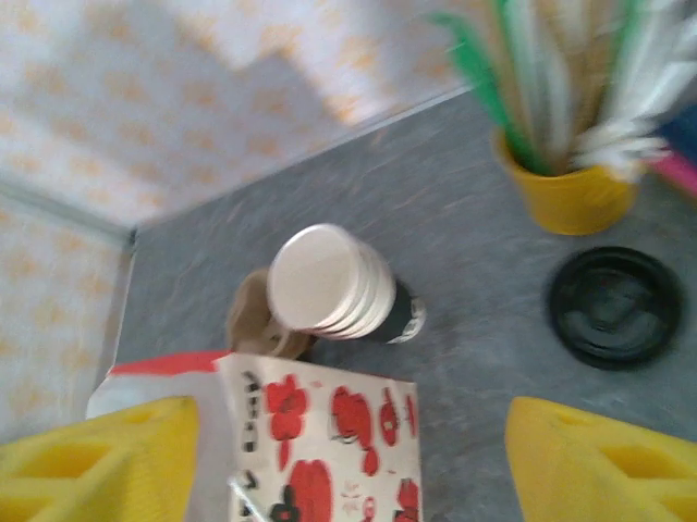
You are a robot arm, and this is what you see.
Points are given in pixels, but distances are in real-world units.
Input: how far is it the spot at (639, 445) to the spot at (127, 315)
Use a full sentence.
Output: The distance from the spot at (639, 445) to the spot at (127, 315) is 0.845 m.
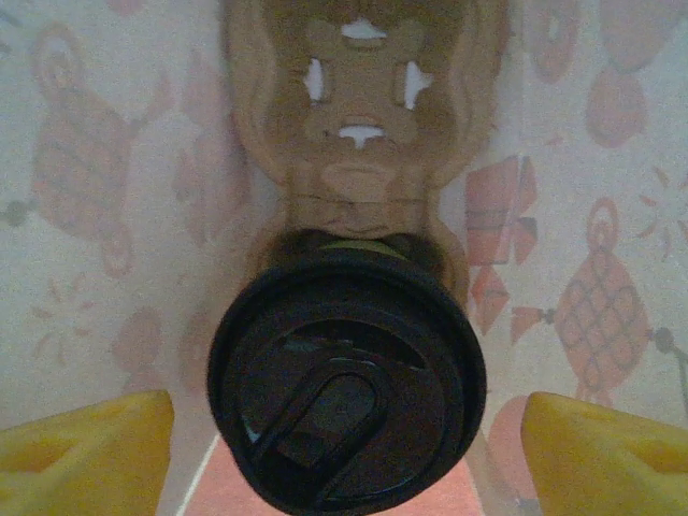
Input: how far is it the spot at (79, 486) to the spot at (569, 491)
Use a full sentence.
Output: The distance from the spot at (79, 486) to the spot at (569, 491) is 0.082 m.
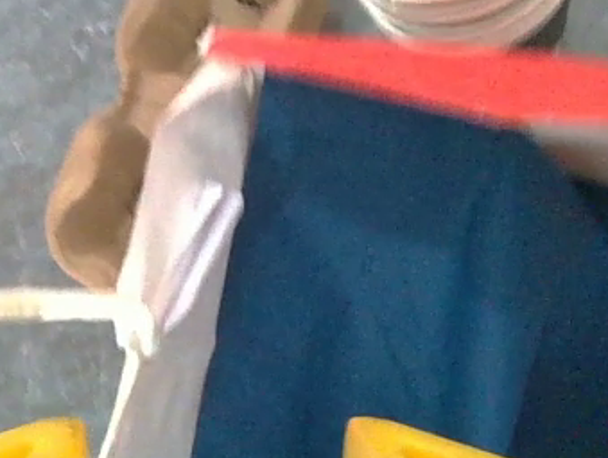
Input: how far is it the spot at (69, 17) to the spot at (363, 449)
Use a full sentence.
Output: The distance from the spot at (69, 17) to the spot at (363, 449) is 0.483 m.
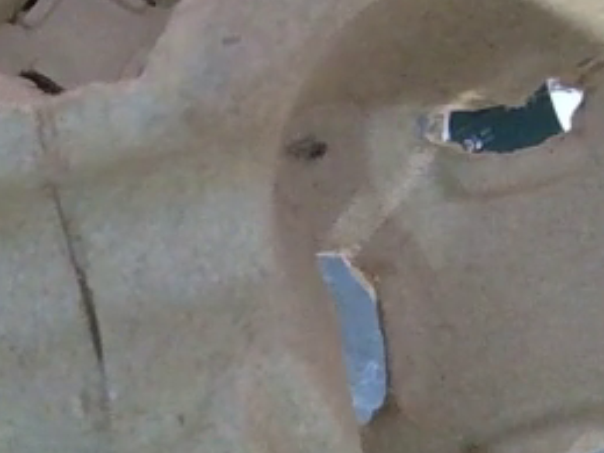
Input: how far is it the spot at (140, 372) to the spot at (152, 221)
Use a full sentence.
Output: The distance from the spot at (140, 372) to the spot at (152, 221) is 0.011 m.
